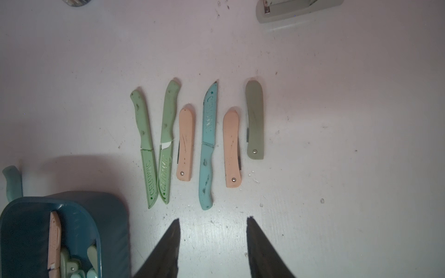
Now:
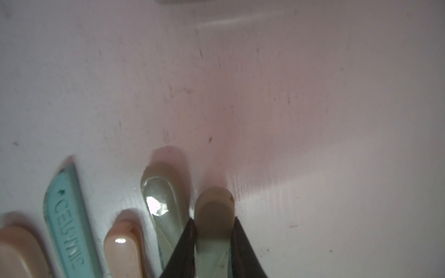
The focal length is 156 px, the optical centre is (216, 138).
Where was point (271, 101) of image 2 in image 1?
[306, 55]
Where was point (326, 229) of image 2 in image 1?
[349, 132]
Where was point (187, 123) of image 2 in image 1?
[266, 66]
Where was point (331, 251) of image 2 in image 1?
[356, 151]
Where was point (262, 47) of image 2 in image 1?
[300, 34]
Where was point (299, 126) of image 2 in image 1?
[322, 67]
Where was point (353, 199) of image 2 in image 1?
[365, 112]
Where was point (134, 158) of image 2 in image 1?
[241, 81]
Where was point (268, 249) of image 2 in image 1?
[309, 143]
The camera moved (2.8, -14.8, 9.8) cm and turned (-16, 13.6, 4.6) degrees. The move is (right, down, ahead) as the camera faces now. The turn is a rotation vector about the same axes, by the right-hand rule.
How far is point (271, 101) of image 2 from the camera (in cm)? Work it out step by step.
Same point in image 1: (306, 55)
Lens distortion: small, but non-square pixels can throw off triangulation
Estimated depth ≈ 9.6 cm
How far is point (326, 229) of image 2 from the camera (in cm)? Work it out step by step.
Same point in image 1: (349, 132)
Lens distortion: small, but non-square pixels can throw off triangulation
Estimated depth ≈ 12.6 cm
